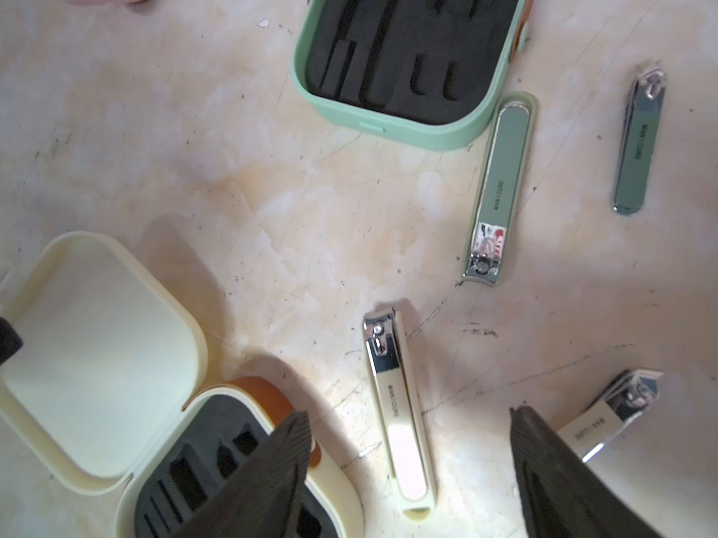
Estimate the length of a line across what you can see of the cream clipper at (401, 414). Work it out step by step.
Actual span ≈ 1.9 cm
Edges: (381, 419), (419, 411)
Span in pixels = √((419 − 381)² + (419 − 411)²) = 39 px
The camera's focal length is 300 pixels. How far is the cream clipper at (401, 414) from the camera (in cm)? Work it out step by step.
Depth = focal length × actual span / span in pixels = 300 × 1.9 / 39 = 14.6 cm
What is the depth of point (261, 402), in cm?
14.5
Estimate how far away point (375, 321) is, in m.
0.145
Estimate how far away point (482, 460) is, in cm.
13.5
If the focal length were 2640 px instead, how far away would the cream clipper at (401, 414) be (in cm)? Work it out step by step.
Depth = focal length × actual span / span in pixels = 2640 × 1.9 / 39 = 128.6 cm
